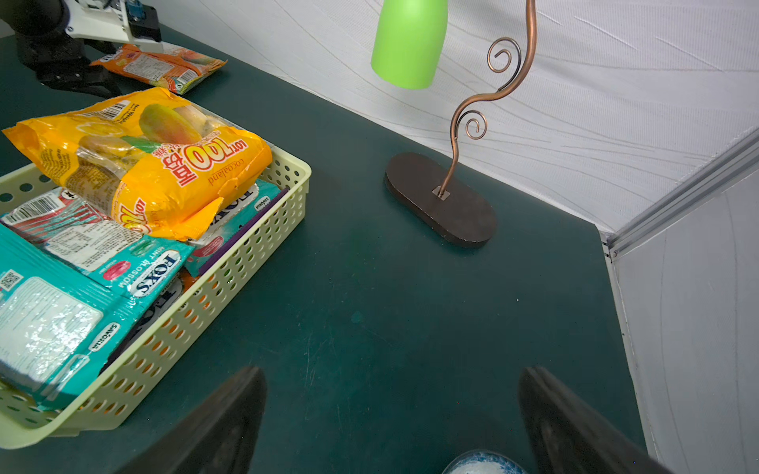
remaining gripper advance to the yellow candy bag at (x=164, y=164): 17.8 centimeters
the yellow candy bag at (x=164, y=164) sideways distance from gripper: Left by 20.7 centimeters
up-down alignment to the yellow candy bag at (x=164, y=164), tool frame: Up by 3.0 centimeters
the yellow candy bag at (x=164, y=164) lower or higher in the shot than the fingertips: Higher
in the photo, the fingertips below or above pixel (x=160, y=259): Below
